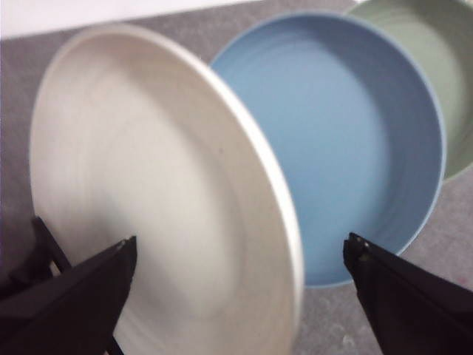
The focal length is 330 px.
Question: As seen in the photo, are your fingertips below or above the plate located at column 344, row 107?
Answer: below

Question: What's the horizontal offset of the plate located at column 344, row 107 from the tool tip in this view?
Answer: right: 7.6 cm

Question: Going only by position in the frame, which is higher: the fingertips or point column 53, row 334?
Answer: the fingertips

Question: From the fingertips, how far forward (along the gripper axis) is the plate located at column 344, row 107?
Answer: 13.7 cm

